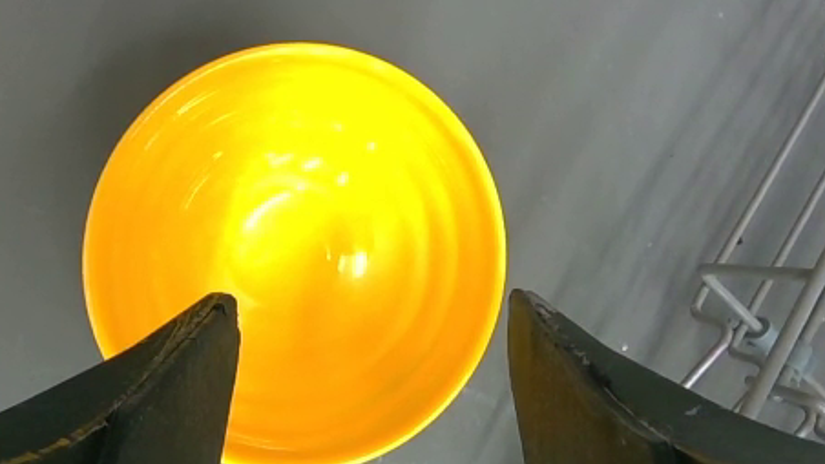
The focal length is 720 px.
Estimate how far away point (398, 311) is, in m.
0.239
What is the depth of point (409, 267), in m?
0.238
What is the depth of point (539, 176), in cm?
28.6
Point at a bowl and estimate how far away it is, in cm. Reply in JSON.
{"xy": [292, 234], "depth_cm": 24.0}
